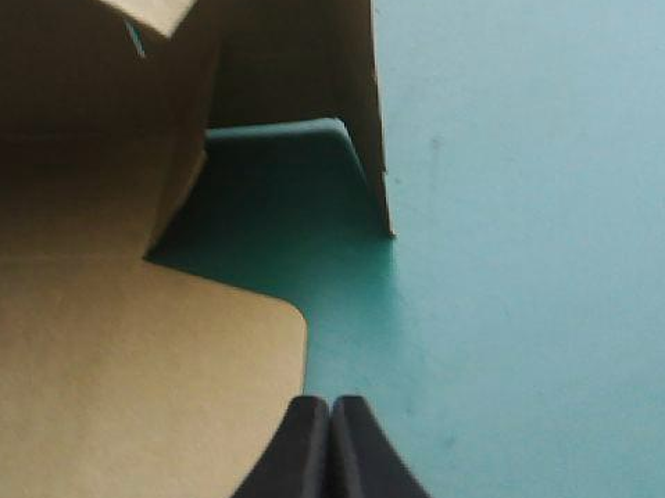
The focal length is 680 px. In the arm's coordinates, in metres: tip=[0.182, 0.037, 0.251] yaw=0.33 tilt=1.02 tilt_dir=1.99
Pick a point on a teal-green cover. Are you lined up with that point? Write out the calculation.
Teal-green cover: pixel (571, 242)
Going straight down, the gripper lands: below the image
Error right in the image ≈ 0.106 m
Error up in the image ≈ 0.178 m
Image right, in the arm's axes = (cos(yaw), sin(yaw)) = (cos(0.33), sin(0.33)) = (0.946, 0.324)
Image up, in the arm's axes = (-sin(yaw), cos(yaw)) = (-0.324, 0.946)
Move = error right * image right + error up * image up = 0.106 * (0.946, 0.324) + 0.178 * (-0.324, 0.946) = (0.043, 0.203) m
Goal = tip + move = (0.182, 0.037) + (0.043, 0.203) = (0.225, 0.240) m
Length of the move = sqrt(0.043^2 + 0.203^2) = 0.208 m
Lined up (within 0.02 m)? 0.208 >= 0.02, so no
